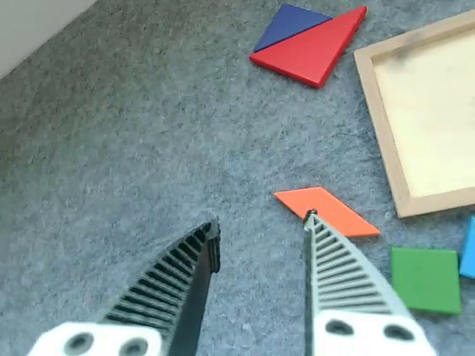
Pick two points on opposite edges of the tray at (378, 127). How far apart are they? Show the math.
Physical size: about 12.1 cm
Opposite edges: (413, 30), (460, 206)
Apparent size = sqrt((460 - 413)^2 + (206 - 30)^2) = 182 px
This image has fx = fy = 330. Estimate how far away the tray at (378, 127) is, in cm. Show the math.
Depth = focal length * physical size / apparent size = 330 * 12.1 / 182 = 21.9 cm
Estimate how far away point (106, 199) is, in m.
0.317
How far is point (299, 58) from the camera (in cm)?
25.8
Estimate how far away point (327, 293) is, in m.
0.085
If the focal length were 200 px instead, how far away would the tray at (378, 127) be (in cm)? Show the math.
Depth = focal length * physical size / apparent size = 200 * 12.1 / 182 = 13.3 cm
